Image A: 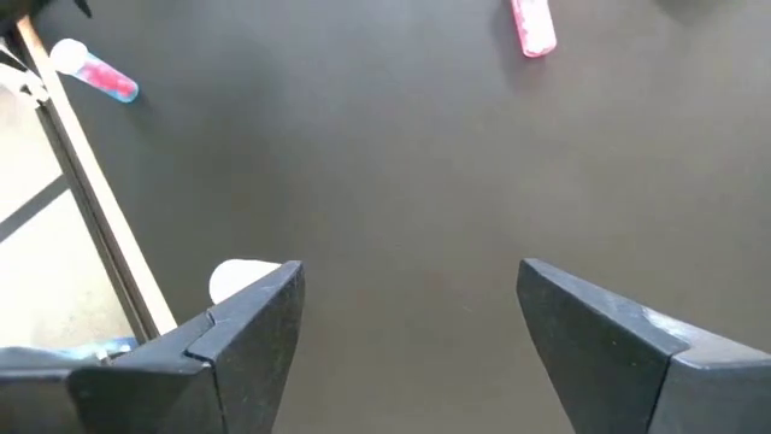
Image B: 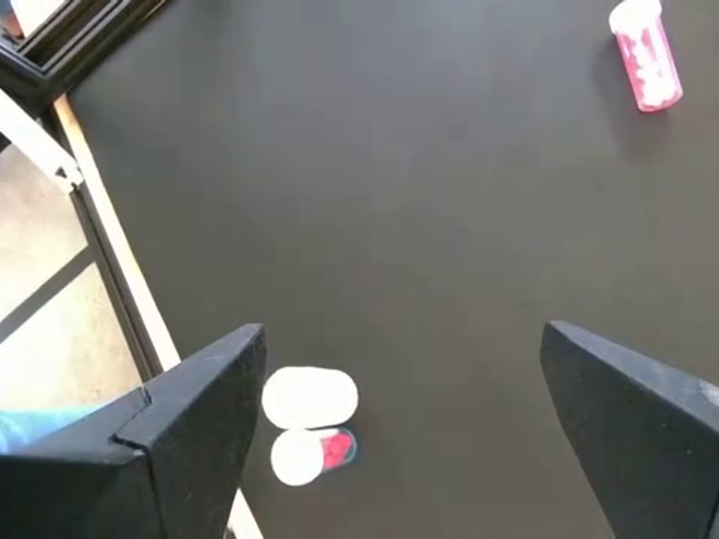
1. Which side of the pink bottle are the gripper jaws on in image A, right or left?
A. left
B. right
A. left
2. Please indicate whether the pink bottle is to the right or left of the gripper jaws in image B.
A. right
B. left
A. right
